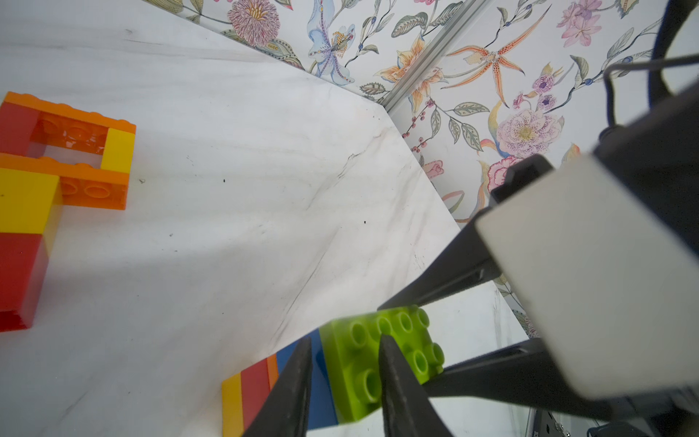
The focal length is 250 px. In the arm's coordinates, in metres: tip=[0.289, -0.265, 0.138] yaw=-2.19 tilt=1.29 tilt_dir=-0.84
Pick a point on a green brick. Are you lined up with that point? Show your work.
Green brick: pixel (350, 335)
Going straight down, the gripper lands at: (346, 351)
Gap right in the image ≈ -0.004 m
Gap up in the image ≈ 0.002 m
Image right, in the arm's axes = (cos(yaw), sin(yaw)) = (cos(-2.19), sin(-2.19)) = (-0.580, -0.814)
Image up, in the arm's axes = (-sin(yaw), cos(yaw)) = (0.814, -0.580)
Move = gap right · image right + gap up · image up = -0.004 · (-0.580, -0.814) + 0.002 · (0.814, -0.580) = (0.004, 0.002) m
Target = tip + move = (0.289, -0.265) + (0.004, 0.002) = (0.293, -0.263) m
Distance to move = √(0.004² + 0.002²) = 0.004 m
Lined up (within 0.02 m)? 0.004 < 0.02, so yes
